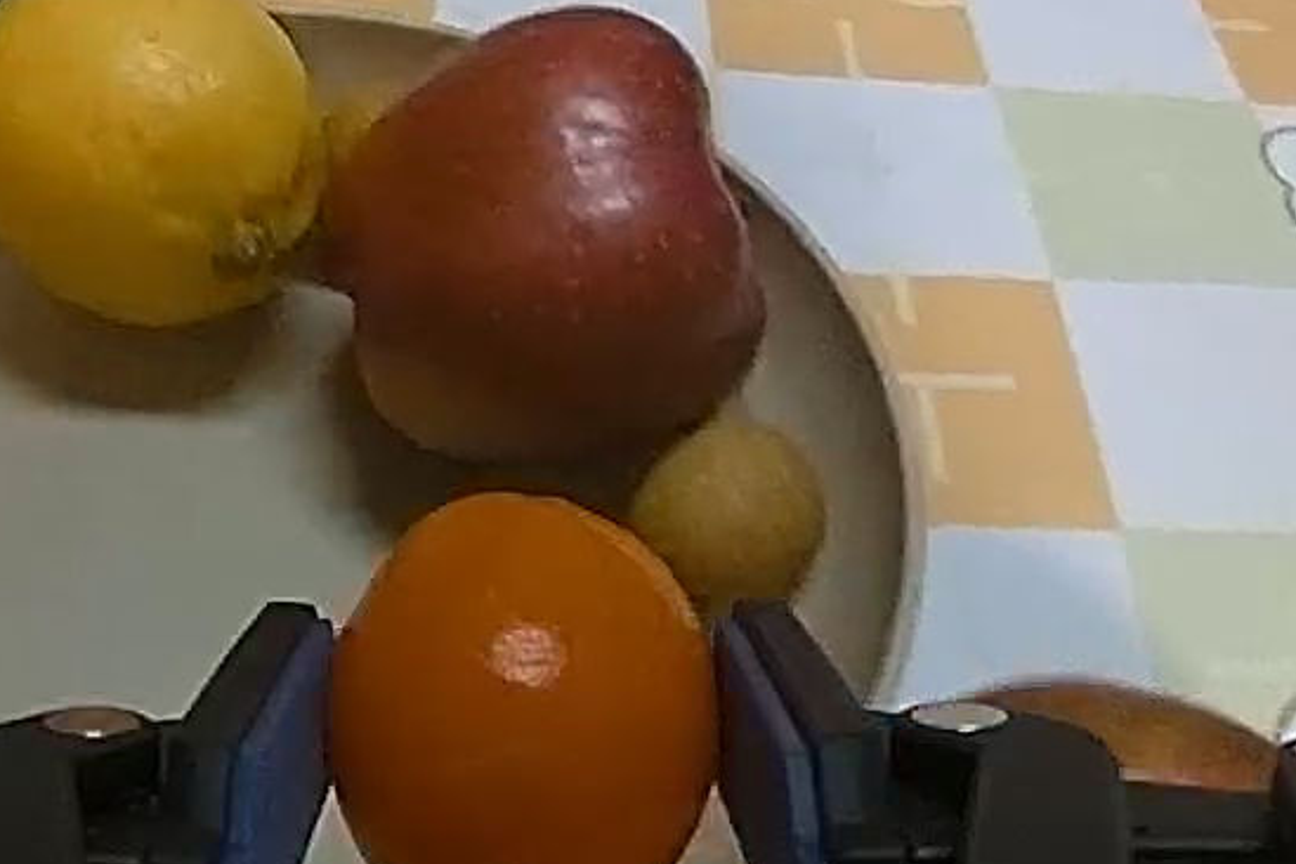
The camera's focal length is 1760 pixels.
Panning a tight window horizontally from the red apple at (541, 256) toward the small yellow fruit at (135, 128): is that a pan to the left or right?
Left
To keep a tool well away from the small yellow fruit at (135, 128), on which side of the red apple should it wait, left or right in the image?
Right
